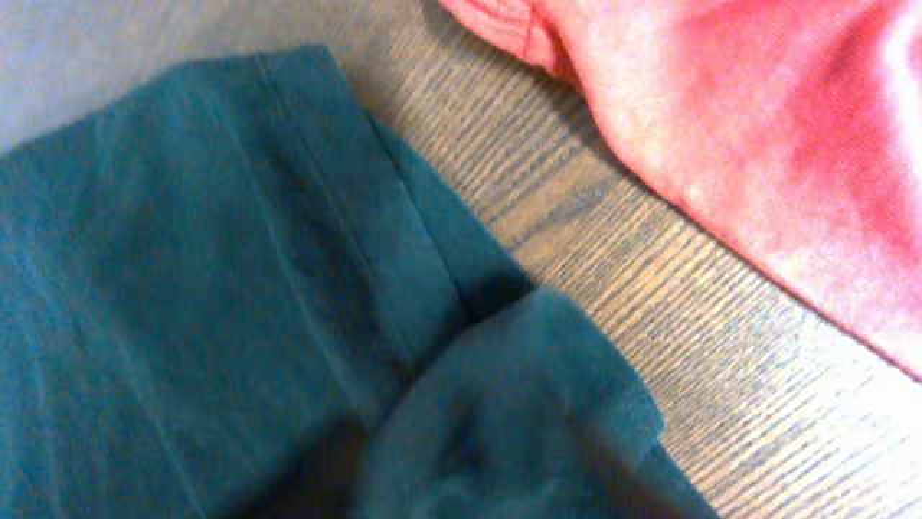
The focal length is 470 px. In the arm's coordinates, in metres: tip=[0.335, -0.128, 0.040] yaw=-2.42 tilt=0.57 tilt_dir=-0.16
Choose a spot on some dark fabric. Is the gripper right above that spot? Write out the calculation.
Dark fabric: pixel (280, 326)
Spot straight below the gripper: (517, 375)
Gap right in the image ≈ -0.086 m
Gap up in the image ≈ 0.009 m
Image right, in the arm's axes = (cos(yaw), sin(yaw)) = (cos(-2.42), sin(-2.42)) = (-0.751, -0.661)
Image up, in the arm's axes = (-sin(yaw), cos(yaw)) = (0.661, -0.751)
Move = gap right · image right + gap up · image up = -0.086 · (-0.751, -0.661) + 0.009 · (0.661, -0.751) = (0.071, 0.050) m
Target = tip + move = (0.335, -0.128) + (0.071, 0.050) = (0.406, -0.078) m
Length of the move = √(0.071² + 0.050²) = 0.087 m
Lined up (within 0.02 m)? 0.087 ≥ 0.02, so no
